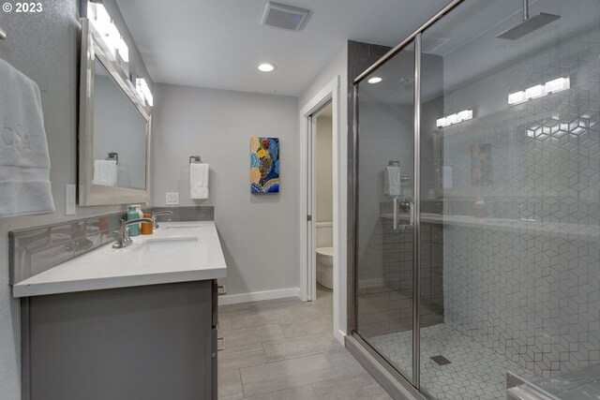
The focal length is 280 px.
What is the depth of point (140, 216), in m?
2.033
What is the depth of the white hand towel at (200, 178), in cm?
279.3
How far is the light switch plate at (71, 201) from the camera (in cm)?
117.0
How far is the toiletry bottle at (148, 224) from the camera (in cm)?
199.8
